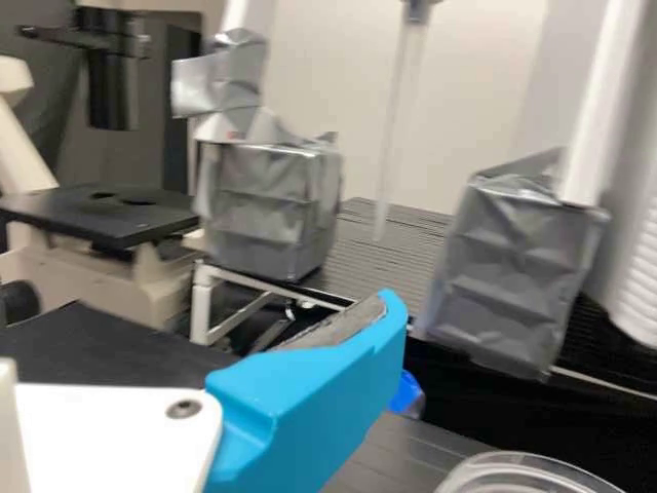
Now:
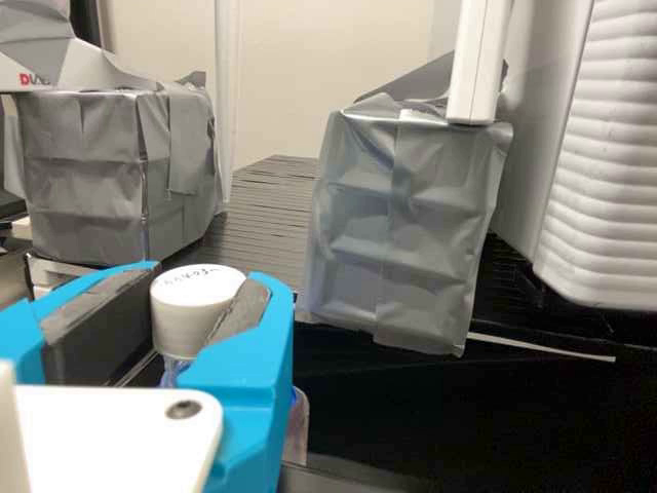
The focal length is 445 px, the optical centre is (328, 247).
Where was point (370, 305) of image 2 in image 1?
[475, 331]
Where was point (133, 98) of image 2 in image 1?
[309, 157]
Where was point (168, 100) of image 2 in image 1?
[323, 157]
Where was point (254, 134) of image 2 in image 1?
hidden
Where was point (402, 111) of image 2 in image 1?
[524, 191]
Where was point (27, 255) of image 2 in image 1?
[195, 261]
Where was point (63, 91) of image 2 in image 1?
[256, 146]
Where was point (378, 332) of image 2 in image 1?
[477, 353]
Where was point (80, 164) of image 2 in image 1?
[259, 199]
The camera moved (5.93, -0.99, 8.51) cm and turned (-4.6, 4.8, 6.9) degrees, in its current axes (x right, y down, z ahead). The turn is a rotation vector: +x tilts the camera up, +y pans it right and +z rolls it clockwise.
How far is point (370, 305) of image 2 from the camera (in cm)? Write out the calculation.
Match in image 1: (475, 331)
Lens distortion: small
Without the rotation = (475, 331) rotated by (4.6, -4.8, -6.9) degrees = (440, 278)
Shift in x = 440 − 370 = 70 px
Pixels from centre = 440 − 328 = 112 px
Depth = (focal length × move right − pixels from centre × move ahead) ÷ shift = (445 × 5.93 − 112 × 8.51) ÷ 70 = (2638.85 − 953.12) ÷ 70 = 1685.73 ÷ 70 = 24.1 cm
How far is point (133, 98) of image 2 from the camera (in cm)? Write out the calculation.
Match in image 1: (309, 157)
Lens distortion: small
Without the rotation = (309, 157) rotated by (4.6, -4.8, -6.9) degrees = (258, 124)
Shift in x = 258 − 133 = 125 px
Pixels from centre = 258 − 328 = -70 px
Depth = (focal length × move right − pixels from centre × move ahead) ÷ shift = (445 × 5.93 − (-70) × 8.51) ÷ 125 = (2638.85 − (-595.7)) ÷ 125 = 3234.55 ÷ 125 = 25.9 cm
